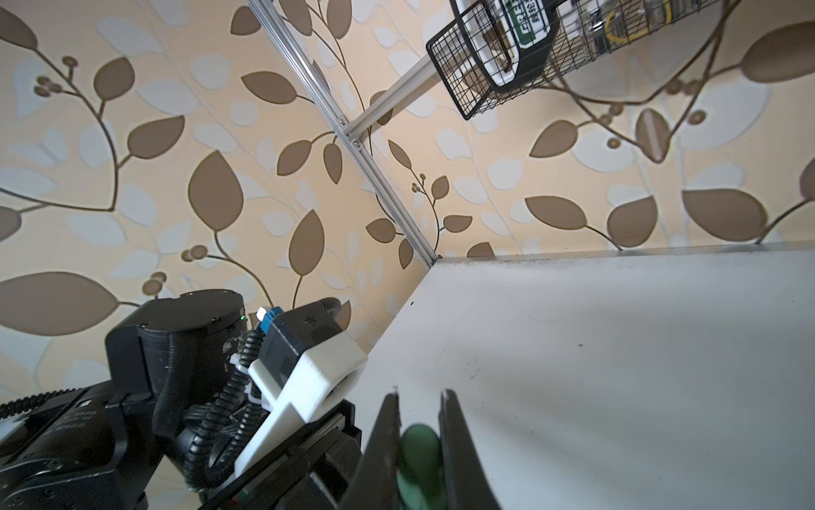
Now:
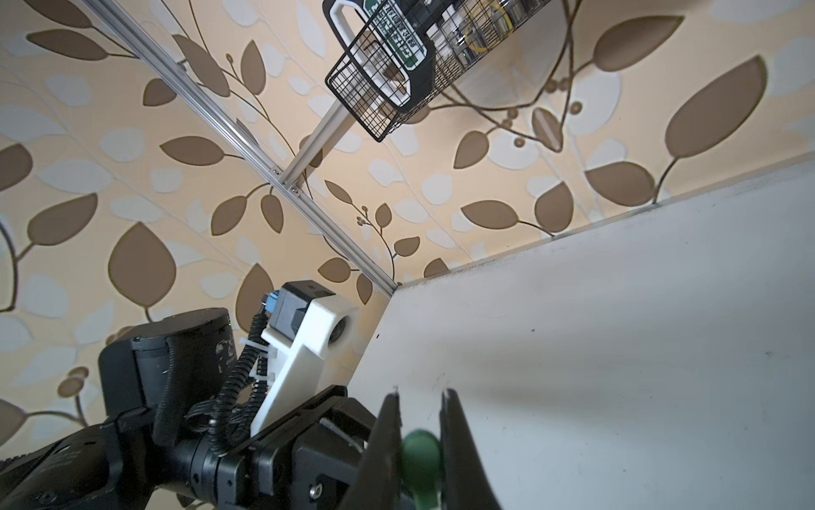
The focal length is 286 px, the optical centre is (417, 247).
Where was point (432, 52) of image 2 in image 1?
[556, 32]
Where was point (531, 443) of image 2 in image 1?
[559, 455]
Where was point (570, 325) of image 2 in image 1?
[624, 352]
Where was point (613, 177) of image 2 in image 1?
[715, 204]
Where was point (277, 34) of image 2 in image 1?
out of view
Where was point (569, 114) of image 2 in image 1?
[686, 123]
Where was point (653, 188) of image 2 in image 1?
[764, 227]
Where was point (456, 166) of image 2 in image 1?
[533, 154]
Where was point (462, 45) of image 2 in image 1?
[598, 31]
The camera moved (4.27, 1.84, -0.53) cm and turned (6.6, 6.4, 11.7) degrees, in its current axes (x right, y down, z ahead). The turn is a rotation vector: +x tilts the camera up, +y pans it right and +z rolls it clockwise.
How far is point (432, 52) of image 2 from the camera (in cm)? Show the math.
Match in image 1: (556, 32)
Lens distortion: small, but non-square pixels can throw off triangulation
Estimated depth ≈ 28.8 cm
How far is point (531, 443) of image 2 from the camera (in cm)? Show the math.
Match in image 1: (559, 455)
Lens distortion: small, but non-square pixels can throw off triangulation
Estimated depth ≈ 32.6 cm
